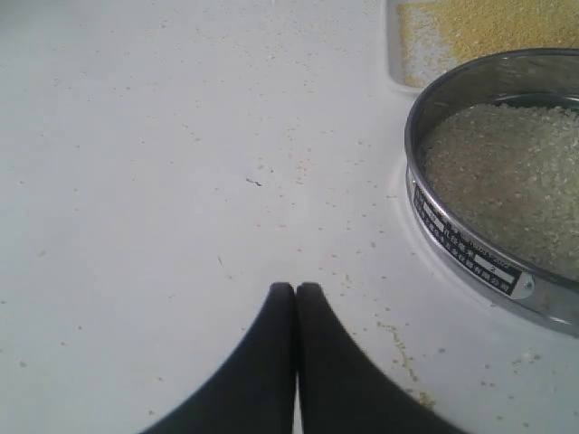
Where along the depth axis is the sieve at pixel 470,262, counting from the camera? 234 mm
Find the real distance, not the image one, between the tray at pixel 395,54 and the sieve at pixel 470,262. 253 mm
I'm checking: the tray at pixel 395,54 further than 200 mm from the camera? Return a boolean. True
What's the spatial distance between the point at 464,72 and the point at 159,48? 312 mm
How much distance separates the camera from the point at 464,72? 317 mm
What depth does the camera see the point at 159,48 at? 474 mm
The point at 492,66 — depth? 328 mm
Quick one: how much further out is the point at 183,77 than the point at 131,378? 201 mm
